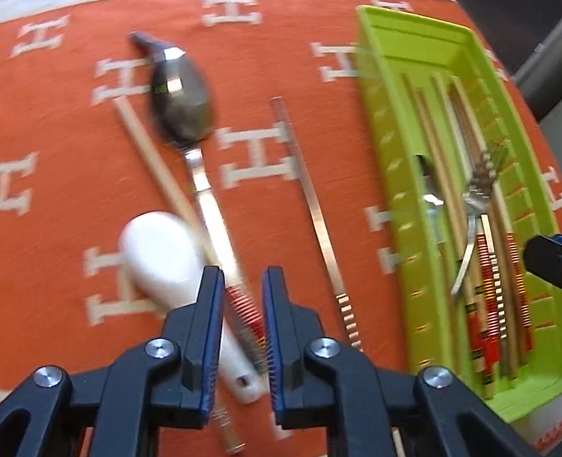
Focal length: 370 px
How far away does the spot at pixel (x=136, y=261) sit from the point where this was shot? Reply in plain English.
Measured from the camera, the spot at pixel (x=136, y=261) is 186 mm away.
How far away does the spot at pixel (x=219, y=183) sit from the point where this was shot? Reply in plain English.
Measured from the camera, the spot at pixel (x=219, y=183) is 223 mm away.
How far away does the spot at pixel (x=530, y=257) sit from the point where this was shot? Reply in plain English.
Measured from the camera, the spot at pixel (x=530, y=257) is 157 mm away.
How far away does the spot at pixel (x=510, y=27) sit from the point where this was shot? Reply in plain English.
Measured from the camera, the spot at pixel (x=510, y=27) is 587 mm away.
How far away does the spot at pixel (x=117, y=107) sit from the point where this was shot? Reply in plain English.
Measured from the camera, the spot at pixel (x=117, y=107) is 228 mm away.
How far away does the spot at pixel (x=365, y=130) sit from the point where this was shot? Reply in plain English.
Measured from the camera, the spot at pixel (x=365, y=130) is 257 mm away.
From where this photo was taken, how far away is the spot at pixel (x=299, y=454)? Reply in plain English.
The camera is separated from the spot at pixel (x=299, y=454) by 177 mm.
